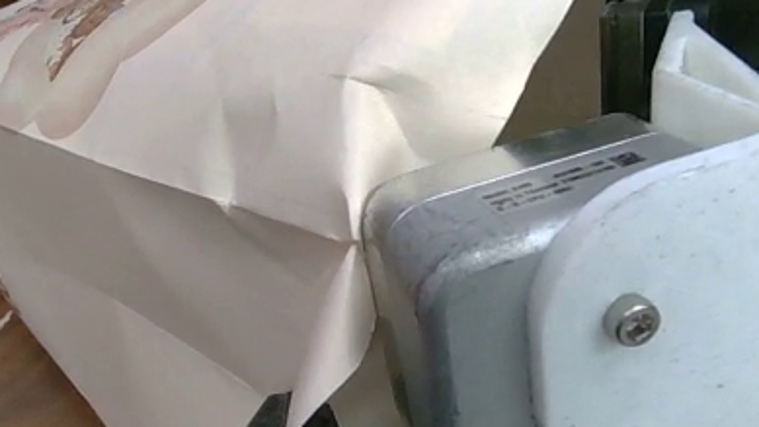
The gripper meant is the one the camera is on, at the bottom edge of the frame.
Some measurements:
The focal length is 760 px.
Query: Give me the range from the camera to the paper bag at (159, 139).
Result: 141 mm
Query: Should you shift left or right to be lined up with the paper bag at (159, 139)?
Result: left
